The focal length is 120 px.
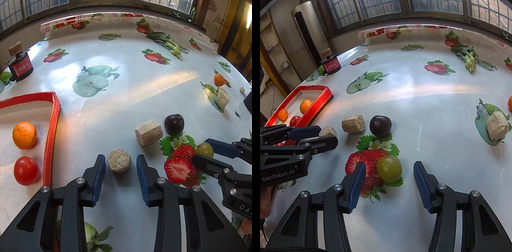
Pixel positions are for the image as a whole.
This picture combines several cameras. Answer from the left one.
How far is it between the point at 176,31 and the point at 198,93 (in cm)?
41.4

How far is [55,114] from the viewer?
0.402ft

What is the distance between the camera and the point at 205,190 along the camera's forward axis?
11.6 cm

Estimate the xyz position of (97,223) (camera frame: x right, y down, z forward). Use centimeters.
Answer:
(-2.8, 9.9, 9.0)

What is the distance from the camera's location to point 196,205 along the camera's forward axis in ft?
0.166

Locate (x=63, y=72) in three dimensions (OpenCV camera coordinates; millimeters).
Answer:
(-125, -110, 201)

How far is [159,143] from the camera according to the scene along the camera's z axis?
0.144 meters

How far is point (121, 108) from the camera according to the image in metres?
0.166

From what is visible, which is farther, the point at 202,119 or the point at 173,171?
the point at 202,119

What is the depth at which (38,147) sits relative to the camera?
0.393 feet

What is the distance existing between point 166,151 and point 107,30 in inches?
18.67

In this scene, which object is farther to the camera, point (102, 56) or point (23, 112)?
point (102, 56)

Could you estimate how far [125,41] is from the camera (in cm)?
30.9

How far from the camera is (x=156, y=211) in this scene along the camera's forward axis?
102 millimetres

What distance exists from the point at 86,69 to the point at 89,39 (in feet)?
0.676

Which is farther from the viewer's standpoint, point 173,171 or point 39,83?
point 39,83

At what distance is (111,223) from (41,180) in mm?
91
